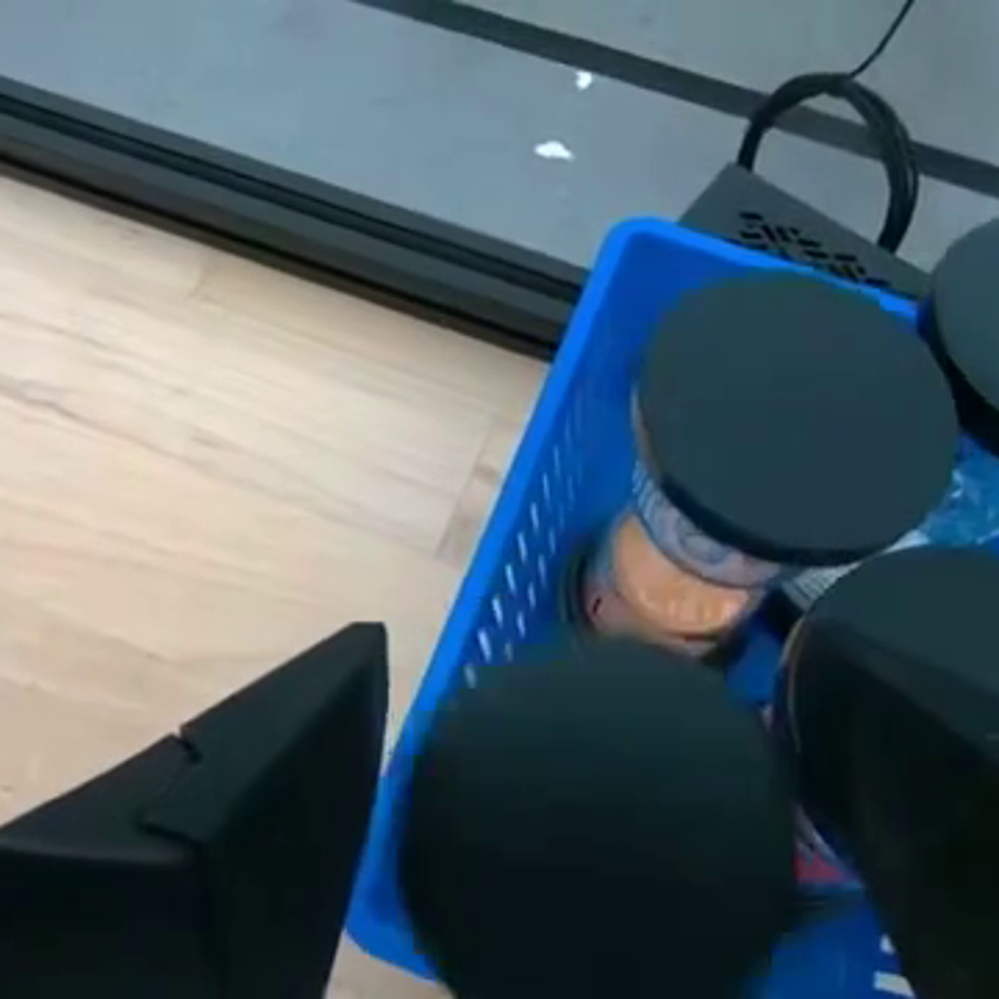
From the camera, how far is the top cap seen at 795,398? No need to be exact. Its depth is about 12 centimeters.
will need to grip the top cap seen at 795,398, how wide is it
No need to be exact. Around 4 centimeters, I'd say.
